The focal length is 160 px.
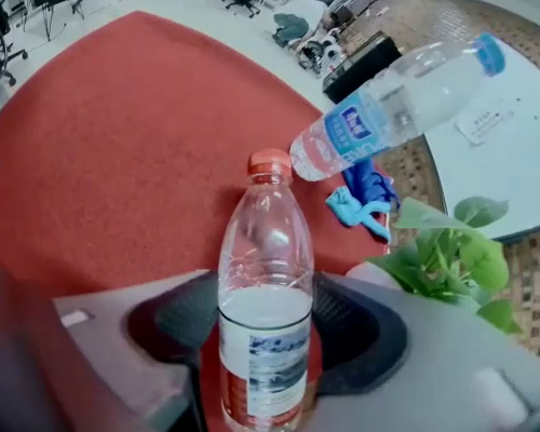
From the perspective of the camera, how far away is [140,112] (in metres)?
0.115

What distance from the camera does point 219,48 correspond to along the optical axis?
0.517ft

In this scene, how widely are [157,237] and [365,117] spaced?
0.196m

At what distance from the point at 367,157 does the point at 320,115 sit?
0.162 m

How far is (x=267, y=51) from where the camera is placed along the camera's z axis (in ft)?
4.630

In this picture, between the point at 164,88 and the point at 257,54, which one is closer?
the point at 164,88

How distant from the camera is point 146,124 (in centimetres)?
11.8

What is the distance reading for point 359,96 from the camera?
0.106m

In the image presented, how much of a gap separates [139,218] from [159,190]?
0.095ft

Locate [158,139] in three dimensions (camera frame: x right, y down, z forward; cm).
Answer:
(-10.6, -6.9, 12.4)

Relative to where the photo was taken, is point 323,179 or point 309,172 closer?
point 309,172

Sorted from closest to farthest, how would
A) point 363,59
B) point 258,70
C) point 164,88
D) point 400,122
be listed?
point 400,122, point 164,88, point 258,70, point 363,59

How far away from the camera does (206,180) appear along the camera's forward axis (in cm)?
14.7

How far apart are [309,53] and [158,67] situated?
291.6 cm

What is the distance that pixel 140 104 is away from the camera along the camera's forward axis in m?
0.114

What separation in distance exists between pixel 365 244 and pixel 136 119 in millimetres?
359

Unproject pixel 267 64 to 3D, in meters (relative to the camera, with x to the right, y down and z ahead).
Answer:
(-0.020, -1.688, 1.365)

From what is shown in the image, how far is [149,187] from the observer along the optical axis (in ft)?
0.391

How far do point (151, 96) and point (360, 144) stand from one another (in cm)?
21.2

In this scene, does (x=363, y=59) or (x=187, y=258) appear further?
(x=363, y=59)

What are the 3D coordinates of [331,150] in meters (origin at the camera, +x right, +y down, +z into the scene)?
(0.060, -0.062, 0.144)

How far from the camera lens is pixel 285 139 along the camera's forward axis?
205 millimetres

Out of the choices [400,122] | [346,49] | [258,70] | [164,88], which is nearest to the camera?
[400,122]
